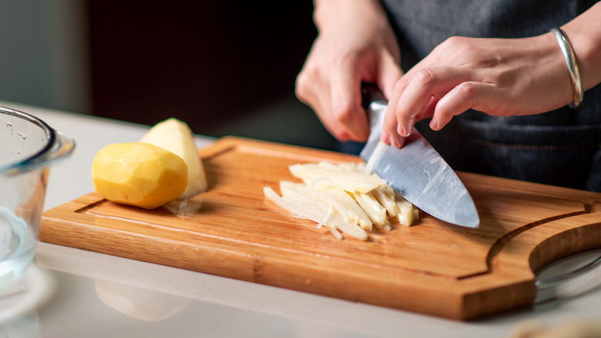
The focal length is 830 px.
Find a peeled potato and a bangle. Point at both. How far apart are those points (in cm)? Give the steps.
Peeled potato: pixel (139, 174), depth ≈ 67.3 cm
Bangle: pixel (570, 66), depth ≈ 72.3 cm
Difference across the image ≈ 38.0 cm
Depth difference = 72.3 − 67.3 = 5.0 cm
Straight-line distance = √(difference across the image² + depth difference²) = √(38.0² + 5.0²) = 38.3 cm
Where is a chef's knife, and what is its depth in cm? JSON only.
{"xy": [416, 169], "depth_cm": 72.9}
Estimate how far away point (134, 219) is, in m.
0.681
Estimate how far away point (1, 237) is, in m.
0.593
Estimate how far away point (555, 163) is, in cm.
86.2
